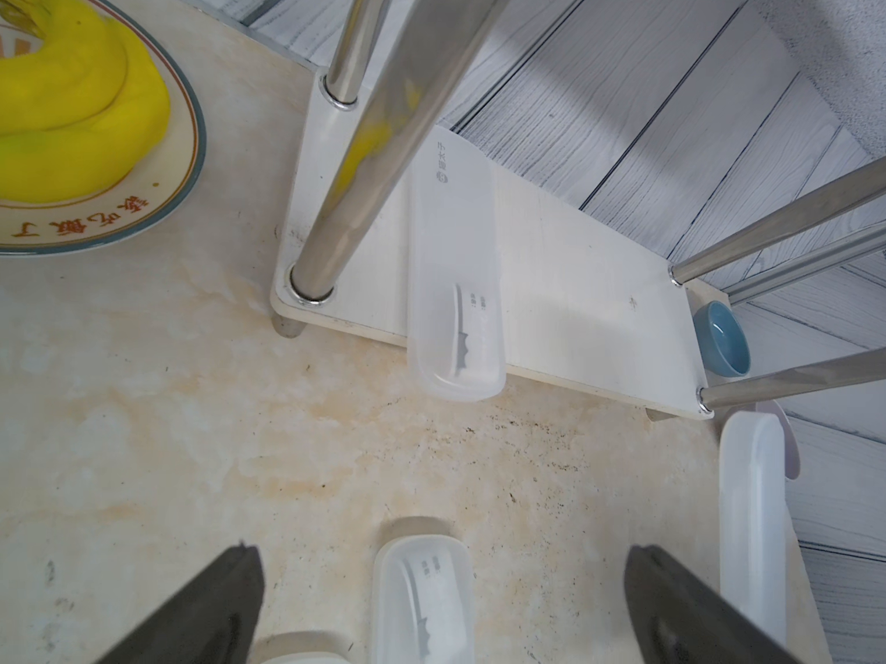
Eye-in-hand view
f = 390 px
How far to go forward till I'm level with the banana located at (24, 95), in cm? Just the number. 15.4
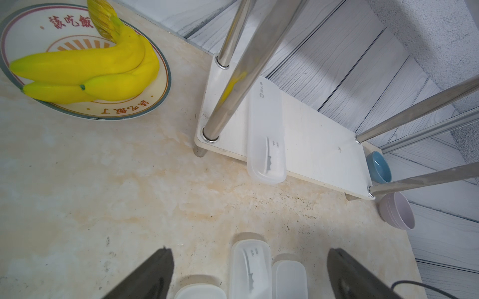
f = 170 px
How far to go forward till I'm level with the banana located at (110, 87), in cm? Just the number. 17.4
